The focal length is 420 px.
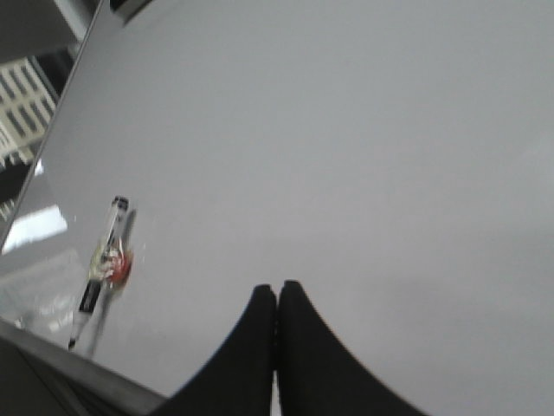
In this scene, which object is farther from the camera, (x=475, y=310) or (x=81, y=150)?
(x=81, y=150)

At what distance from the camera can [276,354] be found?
0.096m

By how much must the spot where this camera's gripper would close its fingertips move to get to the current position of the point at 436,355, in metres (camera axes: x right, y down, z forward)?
(0.070, 0.039, 0.076)

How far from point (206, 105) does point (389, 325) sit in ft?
0.906

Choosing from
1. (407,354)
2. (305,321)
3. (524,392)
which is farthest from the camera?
(407,354)

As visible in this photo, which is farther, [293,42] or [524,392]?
[293,42]

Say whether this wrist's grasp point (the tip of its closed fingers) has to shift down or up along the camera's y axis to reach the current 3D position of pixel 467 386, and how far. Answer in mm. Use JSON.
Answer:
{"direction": "down", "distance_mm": 48}

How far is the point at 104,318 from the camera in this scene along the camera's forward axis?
0.392 metres

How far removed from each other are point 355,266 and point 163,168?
0.829ft

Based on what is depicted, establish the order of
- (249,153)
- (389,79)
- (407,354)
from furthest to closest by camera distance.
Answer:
(249,153) > (389,79) > (407,354)

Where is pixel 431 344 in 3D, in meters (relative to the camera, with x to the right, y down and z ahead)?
(0.069, 0.067, 0.196)

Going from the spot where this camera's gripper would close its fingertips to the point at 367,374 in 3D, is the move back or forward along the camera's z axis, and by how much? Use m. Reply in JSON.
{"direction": "back", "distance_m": 0.044}

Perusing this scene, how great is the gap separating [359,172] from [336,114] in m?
0.051

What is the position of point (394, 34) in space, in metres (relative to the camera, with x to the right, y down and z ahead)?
(0.072, -0.105, 0.272)

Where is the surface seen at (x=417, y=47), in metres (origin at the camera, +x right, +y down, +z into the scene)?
(0.082, -0.091, 0.255)

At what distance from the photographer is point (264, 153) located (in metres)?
0.323

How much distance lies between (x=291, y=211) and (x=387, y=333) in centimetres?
10.3

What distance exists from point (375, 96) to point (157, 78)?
0.317m

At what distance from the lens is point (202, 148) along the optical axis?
0.386m

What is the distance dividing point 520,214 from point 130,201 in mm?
361

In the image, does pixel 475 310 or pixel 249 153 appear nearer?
pixel 475 310

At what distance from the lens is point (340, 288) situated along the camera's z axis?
237 millimetres

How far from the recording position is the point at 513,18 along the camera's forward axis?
0.221 metres

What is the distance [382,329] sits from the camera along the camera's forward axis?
8.41 inches

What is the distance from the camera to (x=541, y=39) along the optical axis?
20.8 cm

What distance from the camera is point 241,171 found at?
335 mm

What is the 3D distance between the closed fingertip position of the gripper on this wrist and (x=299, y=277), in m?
0.143
